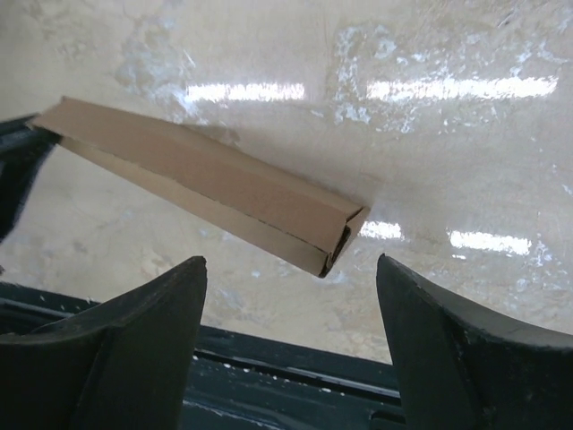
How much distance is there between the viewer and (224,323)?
0.384 m

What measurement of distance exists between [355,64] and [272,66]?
0.072 metres

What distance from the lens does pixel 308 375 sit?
1.187ft

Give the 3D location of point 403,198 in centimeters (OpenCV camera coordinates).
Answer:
(9.1, -1.8, 29.2)

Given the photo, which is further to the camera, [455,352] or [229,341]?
[229,341]

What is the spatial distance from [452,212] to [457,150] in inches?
1.92

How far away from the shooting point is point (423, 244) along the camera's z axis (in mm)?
295

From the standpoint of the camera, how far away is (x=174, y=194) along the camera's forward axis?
201 millimetres

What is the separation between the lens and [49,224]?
1.442 ft

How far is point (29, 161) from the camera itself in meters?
0.218

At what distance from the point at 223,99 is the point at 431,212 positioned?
210mm

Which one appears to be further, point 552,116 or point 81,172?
point 81,172

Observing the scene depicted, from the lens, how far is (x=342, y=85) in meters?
0.288

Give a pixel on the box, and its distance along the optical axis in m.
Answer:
(206,193), 0.184 m

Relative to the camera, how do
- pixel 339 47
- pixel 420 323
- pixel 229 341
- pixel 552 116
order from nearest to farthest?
pixel 420 323
pixel 552 116
pixel 339 47
pixel 229 341

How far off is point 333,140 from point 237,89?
0.329ft

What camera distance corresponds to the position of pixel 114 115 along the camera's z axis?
8.66 inches

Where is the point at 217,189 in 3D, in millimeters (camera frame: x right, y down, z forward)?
(-40, -16, 186)
